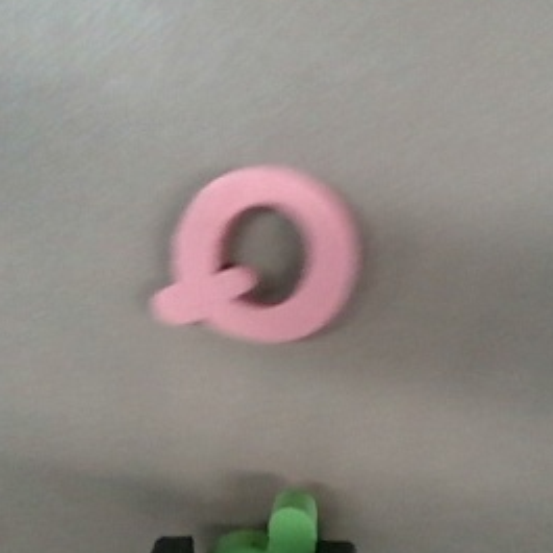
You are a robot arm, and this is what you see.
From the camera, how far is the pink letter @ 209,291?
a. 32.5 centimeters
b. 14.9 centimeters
b
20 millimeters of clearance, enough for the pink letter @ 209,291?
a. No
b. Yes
a
